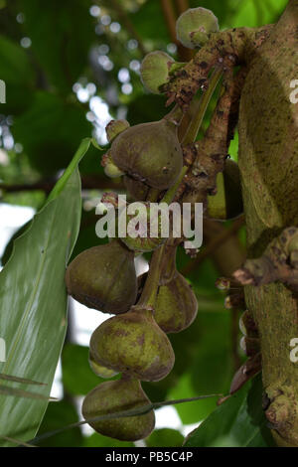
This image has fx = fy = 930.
**Question:** 1.9 cm of clearance, enough for the unripe fig @ (133,345)? Reply YES or NO.
**Answer:** NO

**Question:** Checking: how far is the cluster of figs @ (119,279) from my camera right now in centimetres? A rough figure will do.
**Answer:** 51 cm from the camera.

**Question:** How far away from the viewer does the unripe fig @ (133,345) sit in centimetres? A rough figure will do.
**Answer:** Close to 48 cm.

